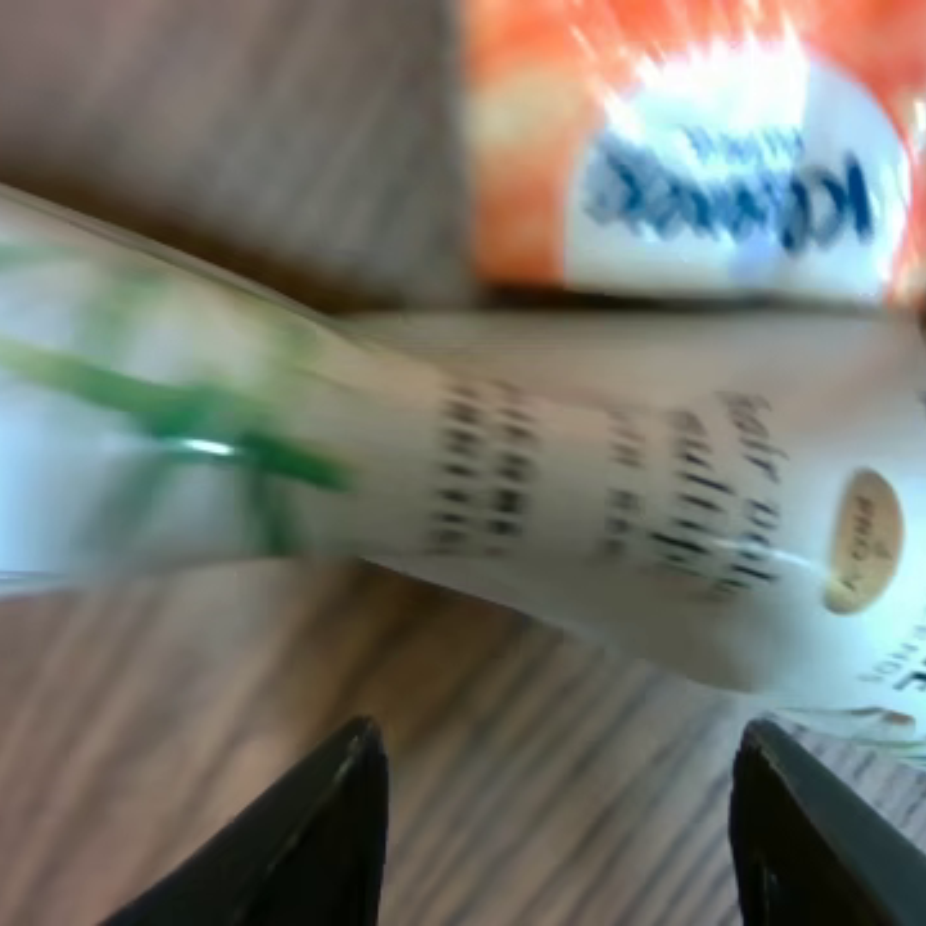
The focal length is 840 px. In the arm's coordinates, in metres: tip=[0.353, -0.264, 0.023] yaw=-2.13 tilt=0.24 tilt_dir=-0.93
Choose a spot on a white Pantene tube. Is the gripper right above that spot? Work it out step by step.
White Pantene tube: at (772, 515)
Spot straight below the gripper: (539, 660)
Gap right in the image ≈ 0.023 m
Gap up in the image ≈ 0.030 m
Image right, in the arm's axes = (cos(yaw), sin(yaw)) = (cos(-2.13), sin(-2.13)) = (-0.531, -0.848)
Image up, in the arm's axes = (-sin(yaw), cos(yaw)) = (0.848, -0.531)
Move = gap right × image right + gap up × image up = 0.023 × (-0.531, -0.848) + 0.030 × (0.848, -0.531) = (0.013, -0.035) m
New position = tip + move = (0.353, -0.264) + (0.013, -0.035) = (0.366, -0.299) m
Distance to move = √(0.013² + (-0.035)²) = 0.037 m
Lined up (within 0.02 m)? 0.037 ≥ 0.02, so no
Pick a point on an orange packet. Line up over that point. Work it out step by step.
Orange packet: at (731, 142)
Spot straight below the gripper: (539, 660)
Gap right in the image ≈ 0.020 m
Gap up in the image ≈ 0.068 m
Image right, in the arm's axes = (cos(yaw), sin(yaw)) = (cos(-2.13), sin(-2.13)) = (-0.531, -0.848)
Image up, in the arm's axes = (-sin(yaw), cos(yaw)) = (0.848, -0.531)
Move = gap right × image right + gap up × image up = 0.020 × (-0.531, -0.848) + 0.068 × (0.848, -0.531) = (0.047, -0.053) m
New position = tip + move = (0.353, -0.264) + (0.047, -0.053) = (0.400, -0.317) m
Distance to move = √(0.047² + (-0.053)²) = 0.071 m
Lined up already (within 0.02 m)? 0.071 ≥ 0.02, so no
